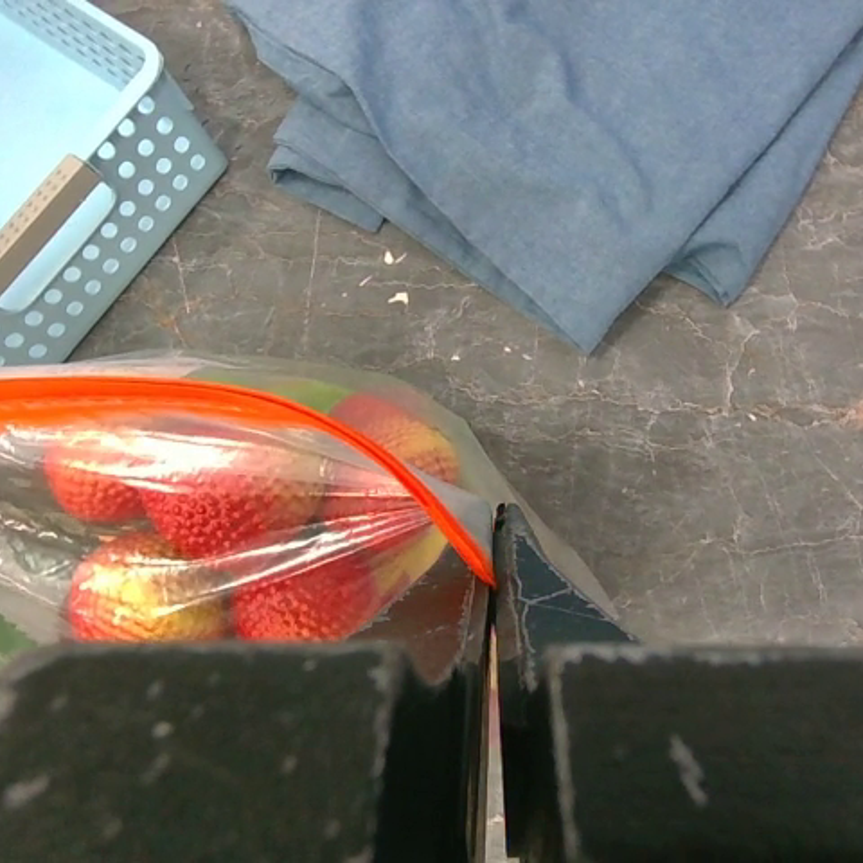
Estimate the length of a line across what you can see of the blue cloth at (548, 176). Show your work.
Actual size ≈ 28.0 cm
Edges: (274, 176), (809, 176)
Size in the image = 809 - 274 = 535 px
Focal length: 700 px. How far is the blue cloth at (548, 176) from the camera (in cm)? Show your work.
Depth = focal length · actual size / size in the image = 700 · 28.0 / 535 = 36.6 cm
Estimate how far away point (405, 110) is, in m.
0.35
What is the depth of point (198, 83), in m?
0.42
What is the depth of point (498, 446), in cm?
33.4
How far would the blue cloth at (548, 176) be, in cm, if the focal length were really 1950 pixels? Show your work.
Depth = focal length · actual size / size in the image = 1950 · 28.0 / 535 = 102.1 cm
